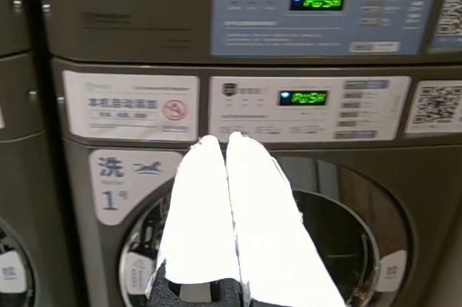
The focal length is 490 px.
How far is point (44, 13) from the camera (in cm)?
65.1
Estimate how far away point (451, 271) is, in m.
0.957
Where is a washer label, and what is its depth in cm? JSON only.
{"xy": [283, 108], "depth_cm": 69.2}
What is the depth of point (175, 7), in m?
0.612
